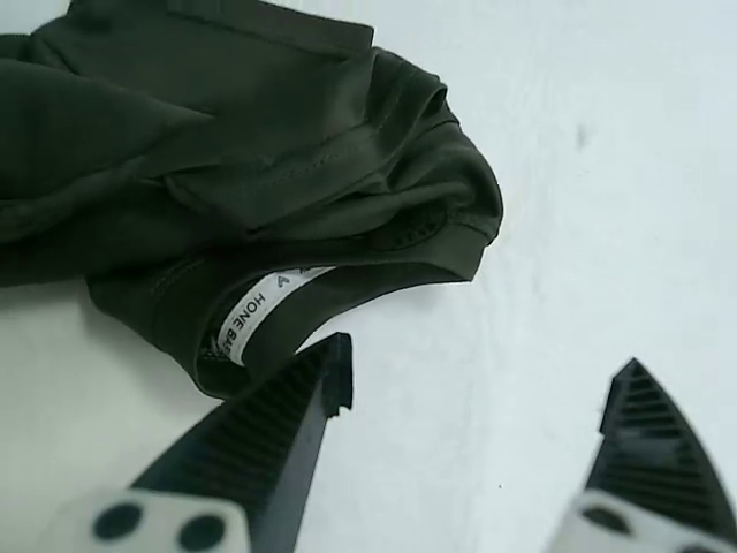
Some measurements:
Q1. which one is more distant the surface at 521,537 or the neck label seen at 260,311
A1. My answer is the surface at 521,537.

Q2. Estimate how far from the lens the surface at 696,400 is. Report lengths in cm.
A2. That's 22.9 centimeters.

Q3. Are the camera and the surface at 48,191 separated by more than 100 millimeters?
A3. Yep.

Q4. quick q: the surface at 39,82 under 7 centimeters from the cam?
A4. Nope.

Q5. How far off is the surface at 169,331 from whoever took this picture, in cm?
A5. 16.9 centimeters.

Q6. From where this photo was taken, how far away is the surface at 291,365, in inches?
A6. That's 4.6 inches.

